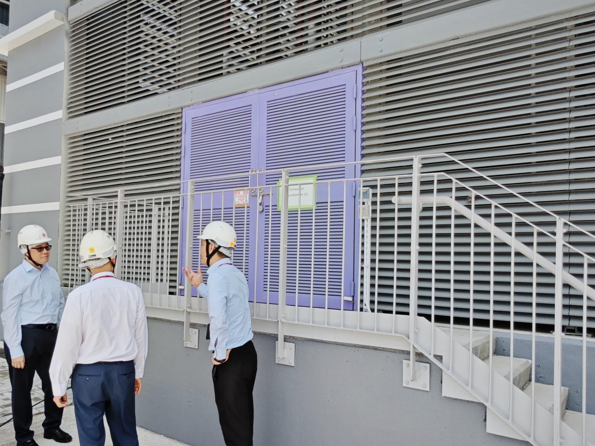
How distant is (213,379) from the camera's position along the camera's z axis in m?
3.76

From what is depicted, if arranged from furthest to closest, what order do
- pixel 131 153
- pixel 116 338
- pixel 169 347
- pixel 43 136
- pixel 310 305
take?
pixel 43 136, pixel 131 153, pixel 169 347, pixel 310 305, pixel 116 338

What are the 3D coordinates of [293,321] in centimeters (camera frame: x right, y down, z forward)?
(-4, 81, 413)

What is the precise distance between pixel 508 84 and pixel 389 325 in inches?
92.5

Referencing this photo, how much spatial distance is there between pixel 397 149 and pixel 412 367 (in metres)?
2.29

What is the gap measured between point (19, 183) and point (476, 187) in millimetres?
8136

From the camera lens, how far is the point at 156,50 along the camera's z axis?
7.35 metres

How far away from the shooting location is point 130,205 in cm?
767

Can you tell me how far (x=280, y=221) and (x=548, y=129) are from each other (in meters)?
2.29

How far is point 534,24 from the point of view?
452 cm

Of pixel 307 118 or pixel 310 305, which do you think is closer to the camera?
pixel 310 305

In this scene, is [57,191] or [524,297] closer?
[524,297]

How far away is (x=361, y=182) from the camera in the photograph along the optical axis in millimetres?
4938

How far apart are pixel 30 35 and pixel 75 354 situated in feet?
26.6

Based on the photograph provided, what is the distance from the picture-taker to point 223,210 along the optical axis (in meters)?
5.43

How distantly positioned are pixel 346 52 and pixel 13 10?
8068mm

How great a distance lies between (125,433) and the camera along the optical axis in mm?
3431

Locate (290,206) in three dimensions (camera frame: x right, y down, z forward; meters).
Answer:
(-0.09, -0.17, 5.41)

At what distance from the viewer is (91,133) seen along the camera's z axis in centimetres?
811

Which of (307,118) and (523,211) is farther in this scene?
(307,118)

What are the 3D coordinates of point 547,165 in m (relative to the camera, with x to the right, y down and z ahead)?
(2.00, -0.46, 4.39)

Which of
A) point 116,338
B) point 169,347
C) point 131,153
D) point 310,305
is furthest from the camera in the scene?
point 131,153

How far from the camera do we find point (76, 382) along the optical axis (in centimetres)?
334
